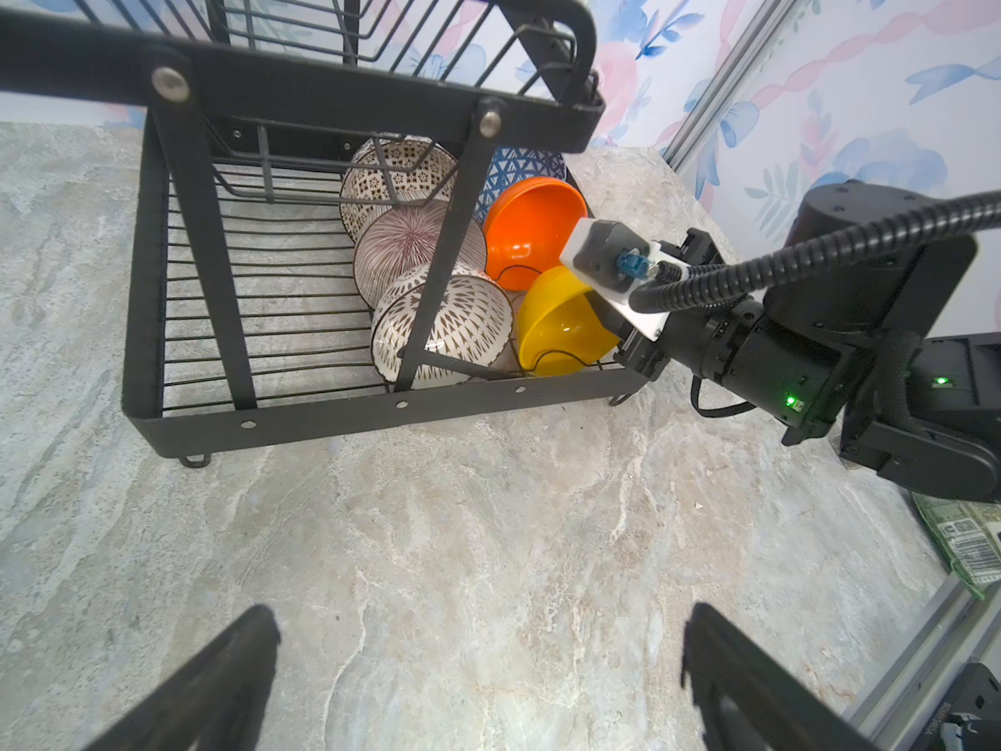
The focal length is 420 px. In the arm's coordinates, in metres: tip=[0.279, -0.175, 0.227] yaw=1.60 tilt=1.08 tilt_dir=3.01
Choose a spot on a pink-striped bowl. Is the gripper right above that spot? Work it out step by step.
Pink-striped bowl: at (410, 248)
Going straight down, the gripper lands at: (377, 665)
Error right in the image ~ -0.014 m (measured parallel to the ground, though from here the point appears right of the landing spot)
Error up in the image ~ 0.305 m
Image right, in the arm's axes = (cos(yaw), sin(yaw)) = (cos(1.60), sin(1.60)) = (-0.029, 1.000)
Image up, in the arm's axes = (-sin(yaw), cos(yaw)) = (-1.000, -0.029)
Move = error right * image right + error up * image up = -0.014 * (-0.029, 1.000) + 0.305 * (-1.000, -0.029) = (-0.305, -0.023) m
Target = tip + move = (0.279, -0.175) + (-0.305, -0.023) = (-0.026, -0.198) m
Length of the move = sqrt((-0.305)**2 + (-0.023)**2) = 0.306 m
Lined up (within 0.02 m)? 0.306 >= 0.02, so no
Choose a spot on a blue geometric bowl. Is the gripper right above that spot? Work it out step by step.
Blue geometric bowl: at (524, 169)
Going straight down, the gripper lands at: (377, 665)
Error right in the image ~ 0.081 m
Error up in the image ~ 0.378 m
Image right, in the arm's axes = (cos(yaw), sin(yaw)) = (cos(1.60), sin(1.60)) = (-0.029, 1.000)
Image up, in the arm's axes = (-sin(yaw), cos(yaw)) = (-1.000, -0.029)
Move = error right * image right + error up * image up = 0.081 * (-0.029, 1.000) + 0.378 * (-1.000, -0.029) = (-0.380, 0.070) m
Target = tip + move = (0.279, -0.175) + (-0.380, 0.070) = (-0.101, -0.105) m
Length of the move = sqrt((-0.380)**2 + 0.070**2) = 0.386 m
Lined up (within 0.02 m)? 0.386 >= 0.02, so no
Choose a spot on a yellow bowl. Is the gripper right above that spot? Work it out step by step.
Yellow bowl: at (560, 326)
Going straight down, the gripper lands at: (377, 665)
Error right in the image ~ 0.123 m
Error up in the image ~ 0.236 m
Image right, in the arm's axes = (cos(yaw), sin(yaw)) = (cos(1.60), sin(1.60)) = (-0.029, 1.000)
Image up, in the arm's axes = (-sin(yaw), cos(yaw)) = (-1.000, -0.029)
Move = error right * image right + error up * image up = 0.123 * (-0.029, 1.000) + 0.236 * (-1.000, -0.029) = (-0.240, 0.116) m
Target = tip + move = (0.279, -0.175) + (-0.240, 0.116) = (0.039, -0.059) m
Length of the move = sqrt((-0.240)**2 + 0.116**2) = 0.267 m
Lined up (within 0.02 m)? 0.267 >= 0.02, so no
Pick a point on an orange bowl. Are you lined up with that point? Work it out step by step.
Orange bowl: at (530, 227)
Going straight down, the gripper lands at: (377, 665)
Error right in the image ~ 0.102 m
Error up in the image ~ 0.355 m
Image right, in the arm's axes = (cos(yaw), sin(yaw)) = (cos(1.60), sin(1.60)) = (-0.029, 1.000)
Image up, in the arm's axes = (-sin(yaw), cos(yaw)) = (-1.000, -0.029)
Move = error right * image right + error up * image up = 0.102 * (-0.029, 1.000) + 0.355 * (-1.000, -0.029) = (-0.358, 0.092) m
Target = tip + move = (0.279, -0.175) + (-0.358, 0.092) = (-0.079, -0.083) m
Length of the move = sqrt((-0.358)**2 + 0.092**2) = 0.370 m
Lined up (within 0.02 m)? 0.370 >= 0.02, so no
